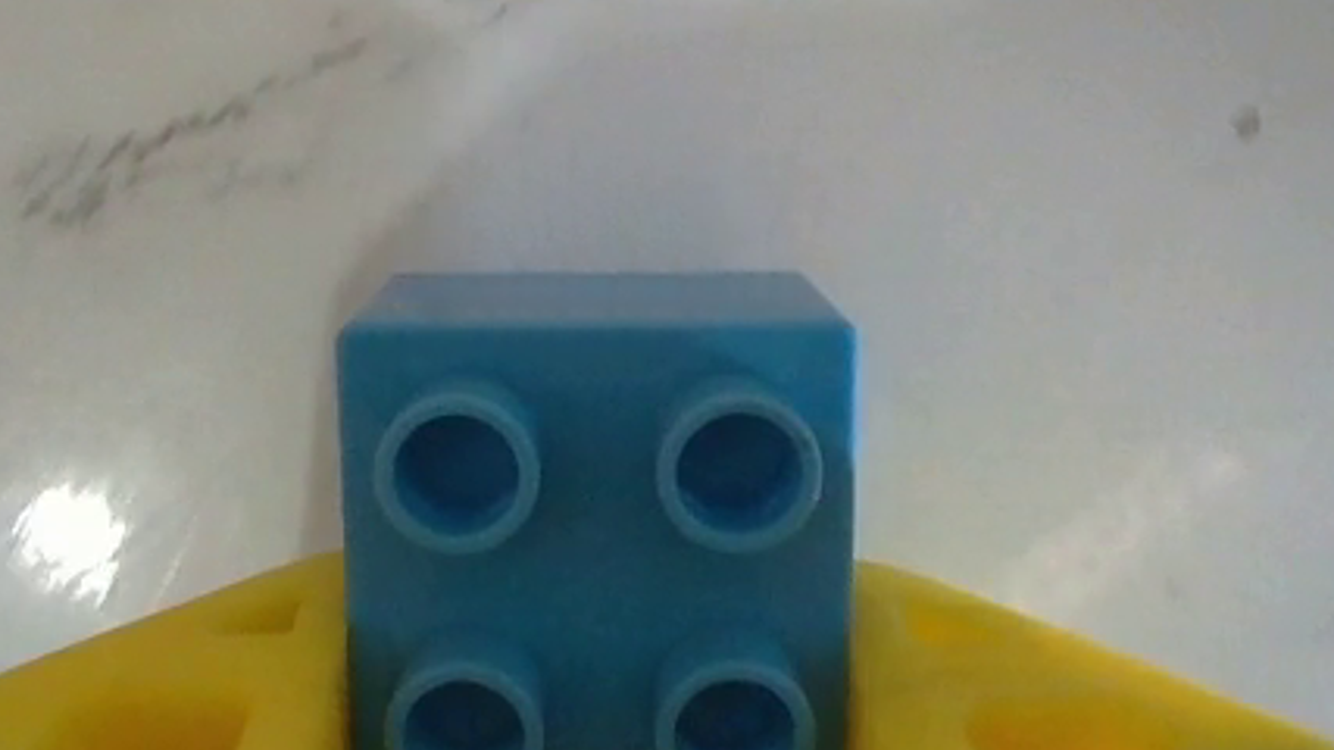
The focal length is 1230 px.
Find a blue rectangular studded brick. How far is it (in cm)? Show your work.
Location: (598, 464)
Opposite edges: (351, 639), (848, 639)
Span in pixels = 848 - 351 = 497 px
True span ≈ 3.2 cm
Depth = focal length · true span / span in pixels = 1230 · 3.2 / 497 = 7.9 cm
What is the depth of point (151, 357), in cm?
10.1
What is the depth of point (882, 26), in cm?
9.6
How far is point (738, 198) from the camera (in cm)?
9.8
